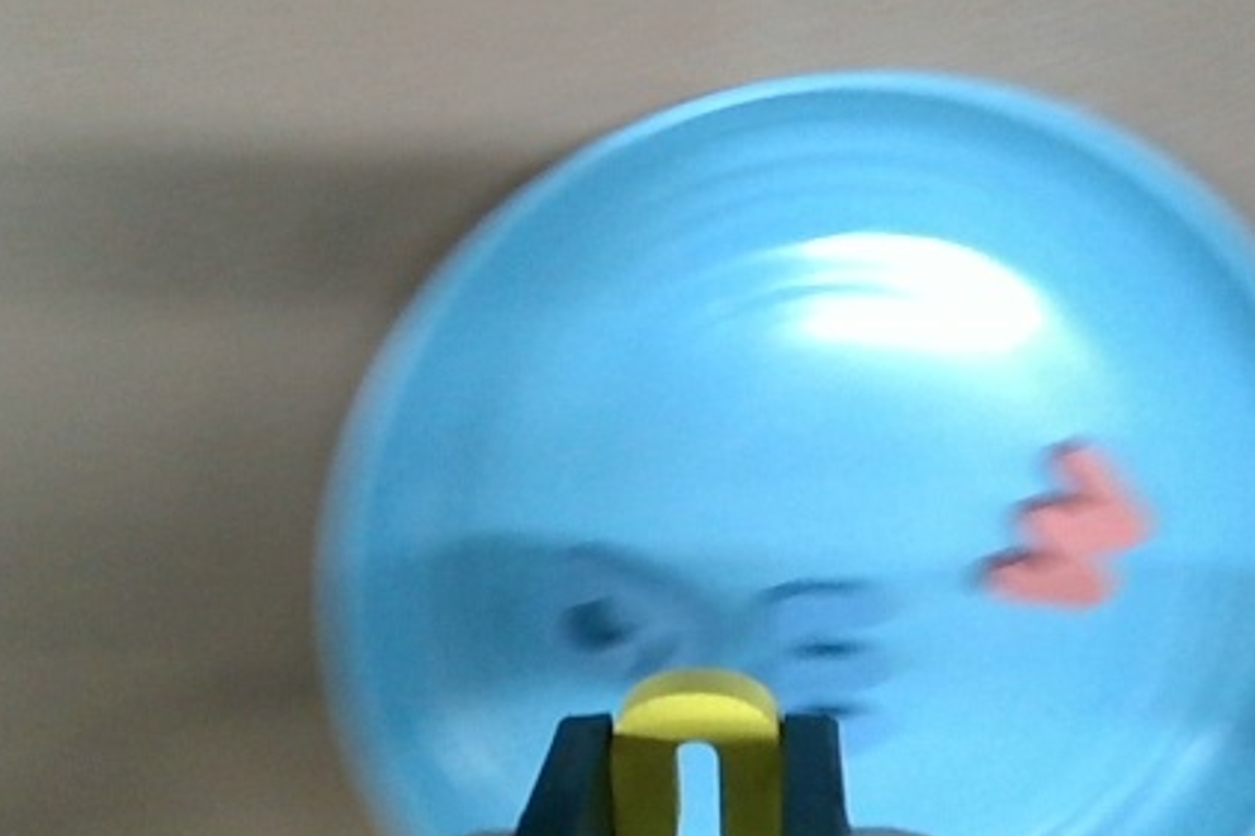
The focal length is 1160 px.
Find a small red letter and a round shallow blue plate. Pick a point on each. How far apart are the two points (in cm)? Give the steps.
Small red letter: pixel (1072, 525), depth ≈ 23.6 cm
Round shallow blue plate: pixel (1185, 352), depth ≈ 22.5 cm
Gap in the image plane ≈ 4.0 cm
Depth gap = 23.6 − 22.5 = 1.1 cm
Distance = √(gap in the image plane² + depth gap²) = √(4.0² + 1.1²) = 4.1 cm
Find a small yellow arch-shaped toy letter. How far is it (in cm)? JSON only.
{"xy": [697, 709], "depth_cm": 14.4}
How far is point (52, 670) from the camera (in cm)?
23.2
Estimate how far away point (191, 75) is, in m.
0.218
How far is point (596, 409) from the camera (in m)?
0.226
